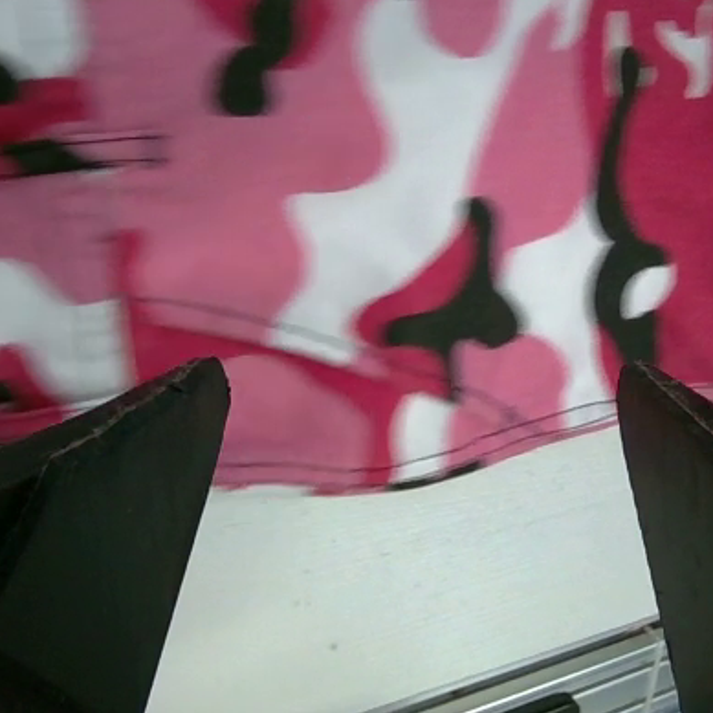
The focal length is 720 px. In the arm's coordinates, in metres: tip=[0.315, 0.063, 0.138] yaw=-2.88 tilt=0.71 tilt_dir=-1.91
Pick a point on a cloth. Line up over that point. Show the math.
Cloth: at (422, 127)
Spot straight below the gripper: (282, 250)
Gap right in the image ≈ 0.054 m
Gap up in the image ≈ 0.040 m
Image right, in the arm's axes = (cos(yaw), sin(yaw)) = (cos(-2.88), sin(-2.88)) = (-0.966, -0.259)
Image up, in the arm's axes = (-sin(yaw), cos(yaw)) = (0.259, -0.966)
Move = gap right * image right + gap up * image up = 0.054 * (-0.966, -0.259) + 0.040 * (0.259, -0.966) = (-0.042, -0.053) m
Target = tip + move = (0.315, 0.063) + (-0.042, -0.053) = (0.273, 0.010) m
Distance to move = sqrt((-0.042)^2 + (-0.053)^2) = 0.068 m
Lined up before the move (within 0.02 m)? 0.068 >= 0.02, so no
